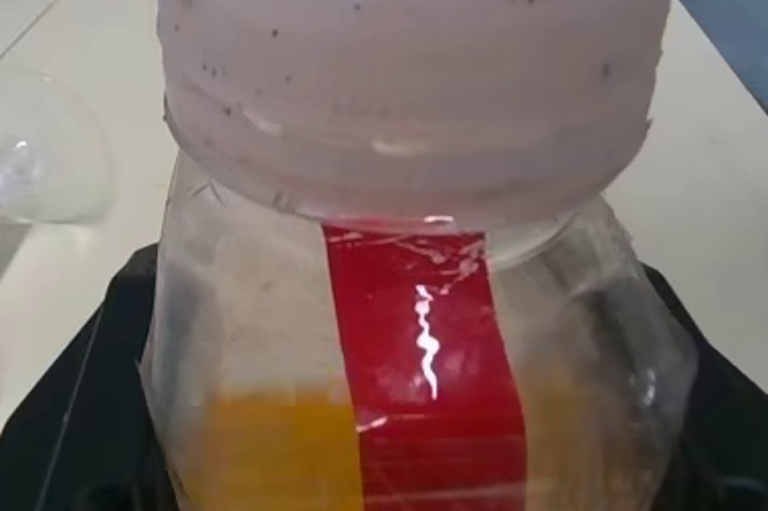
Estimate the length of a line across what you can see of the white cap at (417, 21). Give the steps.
Real size ≈ 3.8 cm
Edge pixels: (160, 21), (663, 21)
Apparent size = 663 − 160 = 503 px
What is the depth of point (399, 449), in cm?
5.7
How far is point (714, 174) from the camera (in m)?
0.35
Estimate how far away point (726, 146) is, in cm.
36.7
